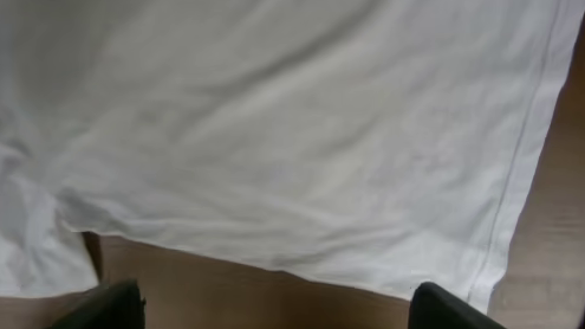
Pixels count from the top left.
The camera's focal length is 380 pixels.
A straight line from the surface at (x=331, y=19) to the surface at (x=193, y=226) would be 9.6 inches long.
From the viewpoint, the surface at (x=90, y=111) is farther than the surface at (x=460, y=10) by approximately 2.9 inches.
In camera coordinates, the surface at (x=25, y=270) has a depth of 17.5 inches.
Seen from the camera, the surface at (x=203, y=146) lies at a depth of 14.9 inches.
The surface at (x=331, y=19) sits 13.2 inches from the camera.
Between the surface at (x=90, y=111) and the surface at (x=25, y=270), the distance is 8.6 inches.
Seen from the camera, the surface at (x=193, y=226) lies at a depth of 15.6 inches.
